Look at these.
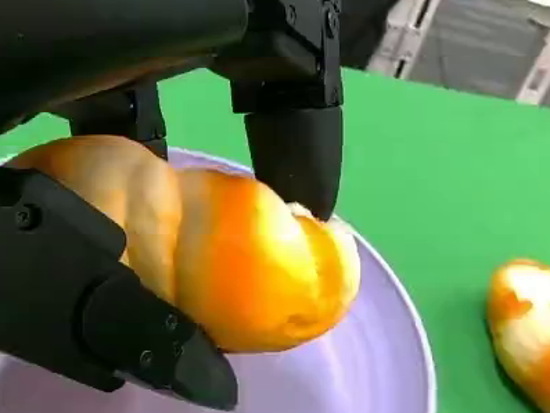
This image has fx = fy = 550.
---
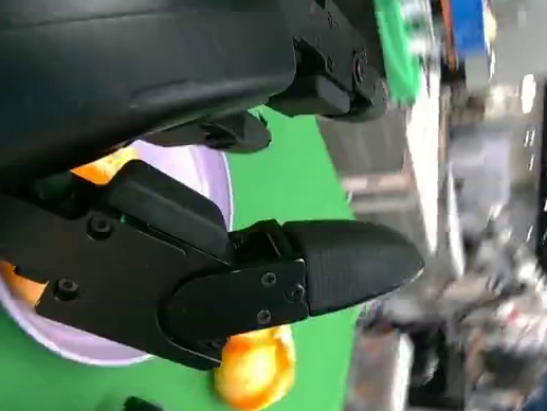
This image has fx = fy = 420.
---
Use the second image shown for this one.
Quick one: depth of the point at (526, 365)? That's 110.0 in.
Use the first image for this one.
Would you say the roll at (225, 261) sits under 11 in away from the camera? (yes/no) Yes
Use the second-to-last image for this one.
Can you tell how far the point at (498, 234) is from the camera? Roughly 13.3 in.
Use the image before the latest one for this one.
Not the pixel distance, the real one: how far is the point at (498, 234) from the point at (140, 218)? I get 11.1 in.
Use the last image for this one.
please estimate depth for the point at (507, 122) That's 185.6 in.
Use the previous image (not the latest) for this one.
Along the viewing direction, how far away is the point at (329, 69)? 5.6 in.
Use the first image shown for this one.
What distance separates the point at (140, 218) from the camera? That's 4.3 in.
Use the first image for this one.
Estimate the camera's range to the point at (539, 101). Close to 47.3 in.
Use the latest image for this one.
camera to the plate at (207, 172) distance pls It's 13.6 in away.
